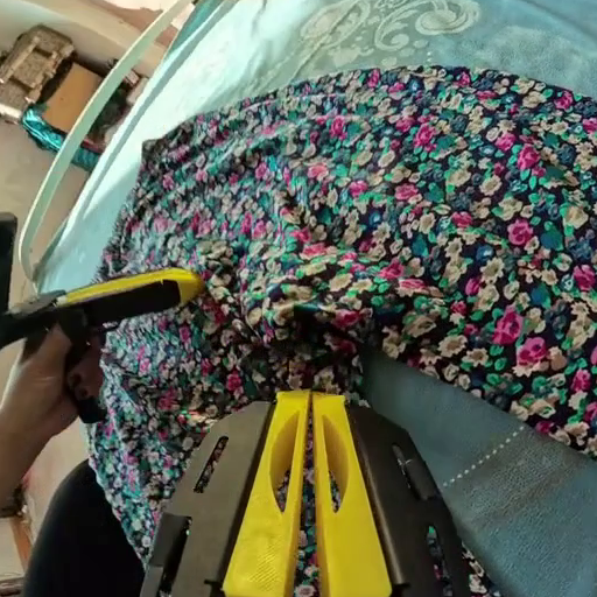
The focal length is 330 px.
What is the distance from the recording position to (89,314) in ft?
0.667

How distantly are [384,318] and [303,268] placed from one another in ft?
0.181

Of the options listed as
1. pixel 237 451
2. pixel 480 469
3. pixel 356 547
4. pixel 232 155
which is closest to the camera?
pixel 356 547

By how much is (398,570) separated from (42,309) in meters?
0.252

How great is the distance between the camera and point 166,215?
1.161 ft

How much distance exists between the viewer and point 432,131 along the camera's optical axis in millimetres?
209

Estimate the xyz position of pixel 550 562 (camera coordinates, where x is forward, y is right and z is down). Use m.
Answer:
(0.089, 0.122, 0.111)

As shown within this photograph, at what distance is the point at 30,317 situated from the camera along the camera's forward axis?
0.188 meters

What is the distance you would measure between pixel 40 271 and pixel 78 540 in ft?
2.150

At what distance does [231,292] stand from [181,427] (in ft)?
0.385

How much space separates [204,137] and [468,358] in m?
0.354

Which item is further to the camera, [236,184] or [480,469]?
[236,184]

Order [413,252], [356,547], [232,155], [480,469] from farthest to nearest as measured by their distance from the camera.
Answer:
[232,155] → [413,252] → [480,469] → [356,547]

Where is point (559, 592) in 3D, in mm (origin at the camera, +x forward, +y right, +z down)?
(79, 128, 125)

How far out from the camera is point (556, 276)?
13.9 cm

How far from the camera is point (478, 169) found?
0.598ft

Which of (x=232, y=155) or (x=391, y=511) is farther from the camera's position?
(x=232, y=155)

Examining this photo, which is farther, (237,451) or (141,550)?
(141,550)

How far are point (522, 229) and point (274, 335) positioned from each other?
0.486ft

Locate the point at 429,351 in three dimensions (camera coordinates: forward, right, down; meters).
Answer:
(0.160, 0.068, 0.025)

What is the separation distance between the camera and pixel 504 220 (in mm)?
164

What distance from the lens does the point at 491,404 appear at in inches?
5.33

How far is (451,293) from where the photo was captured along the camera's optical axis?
0.169 meters
